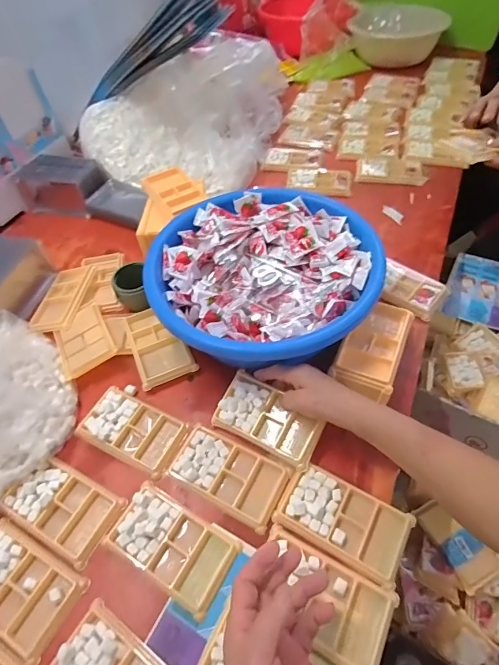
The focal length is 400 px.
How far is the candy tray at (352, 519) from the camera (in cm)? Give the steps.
Edges: (283, 493), (403, 554)
Actual size ≈ 14.8 cm
Size in pixels = sqrt((403 - 283)^2 + (554 - 493)^2) = 135 px
Distance = focal length * actual size / size in pixels = 400 * 14.8 / 135 = 43.9 cm
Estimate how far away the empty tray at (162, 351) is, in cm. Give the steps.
Edges: (144, 311), (172, 380)
Actual size ≈ 11.3 cm
Size in pixels = sqrt((172 - 144)^2 + (380 - 311)^2) = 74 px
Distance = focal length * actual size / size in pixels = 400 * 11.3 / 74 = 61.1 cm
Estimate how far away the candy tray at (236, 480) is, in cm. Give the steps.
Edges: (182, 445), (277, 503)
Actual size ≈ 13.0 cm
Size in pixels = sqrt((277 - 182)^2 + (503 - 445)^2) = 111 px
Distance = focal length * actual size / size in pixels = 400 * 13.0 / 111 = 46.8 cm
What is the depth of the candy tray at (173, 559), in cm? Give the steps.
Edges: (120, 516), (222, 582)
Actual size ≈ 13.2 cm
Size in pixels = sqrt((222 - 120)^2 + (582 - 516)^2) = 121 px
Distance = focal length * actual size / size in pixels = 400 * 13.2 / 121 = 43.6 cm
